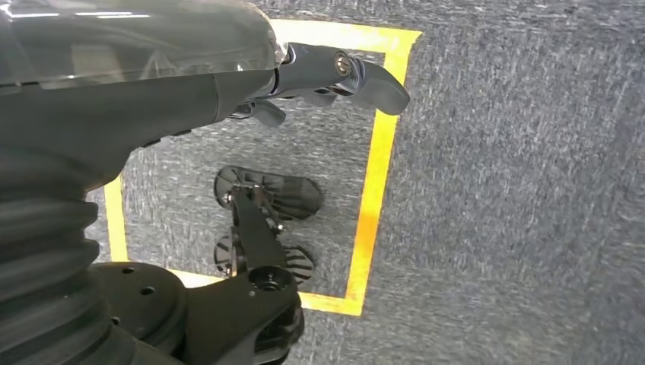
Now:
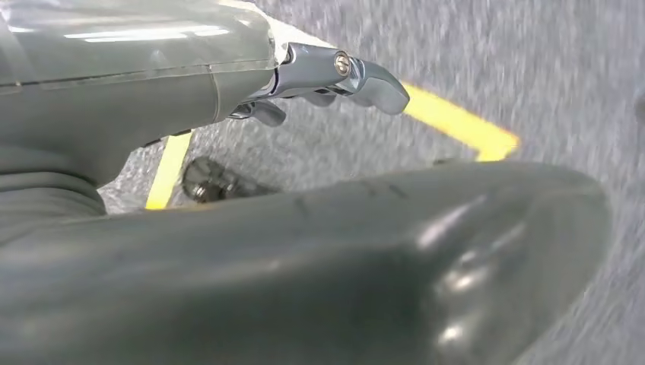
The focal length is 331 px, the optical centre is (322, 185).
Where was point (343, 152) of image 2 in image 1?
[361, 142]
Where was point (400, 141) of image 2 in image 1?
[415, 114]
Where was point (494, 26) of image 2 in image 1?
out of view
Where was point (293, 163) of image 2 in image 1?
[316, 168]
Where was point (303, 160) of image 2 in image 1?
[324, 162]
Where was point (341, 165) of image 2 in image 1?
[363, 156]
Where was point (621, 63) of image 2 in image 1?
out of view
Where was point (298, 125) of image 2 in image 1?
[309, 129]
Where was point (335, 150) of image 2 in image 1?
[353, 143]
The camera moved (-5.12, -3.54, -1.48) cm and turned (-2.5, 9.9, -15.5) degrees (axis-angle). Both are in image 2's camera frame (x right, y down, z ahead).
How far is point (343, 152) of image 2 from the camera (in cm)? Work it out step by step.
Match in image 1: (361, 142)
Lens distortion: small
Corrected for the turn = (361, 142) rotated by (2.5, -9.9, 15.5) degrees = (316, 132)
Shift in x = 316 − 343 = -27 px
Pixels from centre = 316 − 322 = -6 px
Depth = (focal length × move right − pixels from centre × move ahead) / shift = (331 × (-5.12) − (-6) × (-1.48)) / (-27) = (-1694.72 − 8.88) / (-27) = -1703.6 / (-27) = 63.1 cm
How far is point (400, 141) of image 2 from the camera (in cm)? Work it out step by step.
Match in image 1: (415, 114)
Lens distortion: small
Corrected for the turn = (415, 114) rotated by (2.5, -9.9, 15.5) degrees = (374, 121)
Shift in x = 374 − 400 = -26 px
Pixels from centre = 374 − 322 = 52 px
Depth = (focal length × move right − pixels from centre × move ahead) / shift = (331 × (-5.12) − 52 × (-1.48)) / (-26) = (-1694.72 − (-76.96)) / (-26) = -1617.76 / (-26) = 62.2 cm
